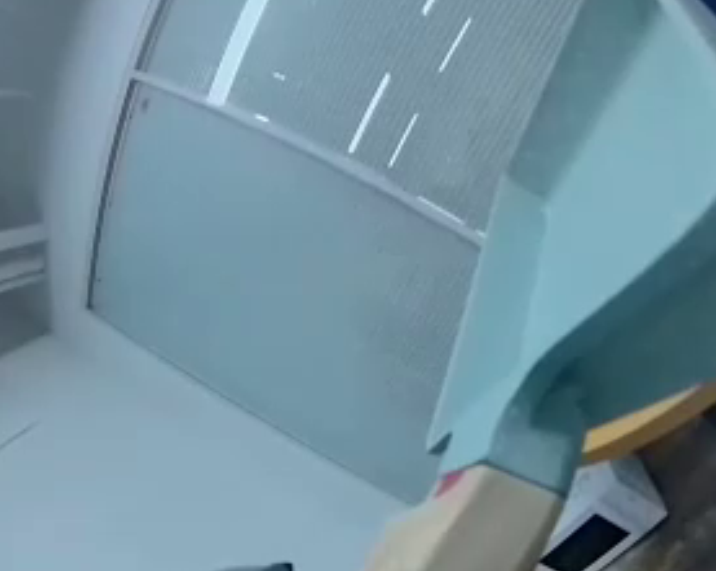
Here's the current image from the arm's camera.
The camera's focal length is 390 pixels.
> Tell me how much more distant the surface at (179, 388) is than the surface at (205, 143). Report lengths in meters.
0.24
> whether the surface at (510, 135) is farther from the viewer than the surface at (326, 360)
No
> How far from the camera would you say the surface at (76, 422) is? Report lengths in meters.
1.39
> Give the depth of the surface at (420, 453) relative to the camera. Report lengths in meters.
1.42
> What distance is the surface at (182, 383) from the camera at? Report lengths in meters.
1.61
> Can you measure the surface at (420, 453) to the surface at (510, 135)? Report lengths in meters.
1.18
